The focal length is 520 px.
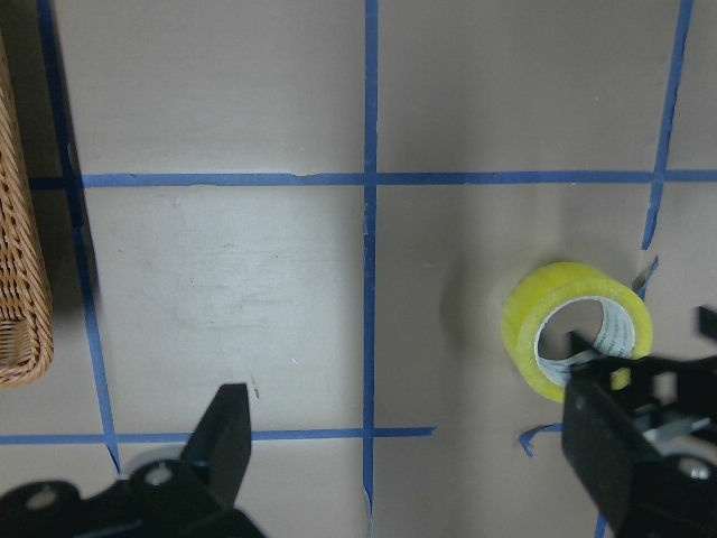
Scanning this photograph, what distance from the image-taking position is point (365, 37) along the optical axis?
0.39 meters

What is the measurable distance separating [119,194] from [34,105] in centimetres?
8.7

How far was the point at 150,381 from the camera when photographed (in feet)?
1.53

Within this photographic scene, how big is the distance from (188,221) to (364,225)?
14.3cm

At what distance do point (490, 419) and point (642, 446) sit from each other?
0.40m

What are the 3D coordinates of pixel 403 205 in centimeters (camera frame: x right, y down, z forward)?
(3.0, -5.1, 43.1)

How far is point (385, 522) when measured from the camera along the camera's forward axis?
0.52m

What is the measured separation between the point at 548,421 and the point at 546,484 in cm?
7.1

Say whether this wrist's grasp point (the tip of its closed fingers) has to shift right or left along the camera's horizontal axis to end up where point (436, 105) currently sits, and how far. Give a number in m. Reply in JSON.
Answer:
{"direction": "right", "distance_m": 0.042}

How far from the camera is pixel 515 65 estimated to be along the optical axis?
1.321ft

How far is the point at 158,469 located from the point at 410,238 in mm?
354

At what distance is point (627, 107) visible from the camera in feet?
1.36

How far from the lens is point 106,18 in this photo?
0.38m

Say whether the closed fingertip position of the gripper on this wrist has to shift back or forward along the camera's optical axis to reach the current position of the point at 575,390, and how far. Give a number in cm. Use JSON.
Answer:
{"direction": "back", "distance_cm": 2.2}

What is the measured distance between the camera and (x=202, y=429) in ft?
0.38

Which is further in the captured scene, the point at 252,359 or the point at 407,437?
the point at 407,437

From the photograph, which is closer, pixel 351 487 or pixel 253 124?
pixel 253 124

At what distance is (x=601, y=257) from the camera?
1.484ft

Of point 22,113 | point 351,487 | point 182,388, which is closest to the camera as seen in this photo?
point 22,113

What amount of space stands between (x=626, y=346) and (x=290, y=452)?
31.2 centimetres

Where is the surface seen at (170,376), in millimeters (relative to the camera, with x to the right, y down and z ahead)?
(-175, 97, 466)

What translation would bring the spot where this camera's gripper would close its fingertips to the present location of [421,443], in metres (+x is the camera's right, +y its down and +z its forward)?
(0.040, 0.128, 0.337)

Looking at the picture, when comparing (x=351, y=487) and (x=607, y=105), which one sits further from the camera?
(x=351, y=487)

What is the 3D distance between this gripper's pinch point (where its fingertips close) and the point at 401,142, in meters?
0.29

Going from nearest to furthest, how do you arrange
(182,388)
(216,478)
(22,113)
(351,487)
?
(216,478)
(22,113)
(182,388)
(351,487)

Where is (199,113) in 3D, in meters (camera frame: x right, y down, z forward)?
(-0.129, -0.118, 0.403)

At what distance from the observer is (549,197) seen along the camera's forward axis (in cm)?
43.5
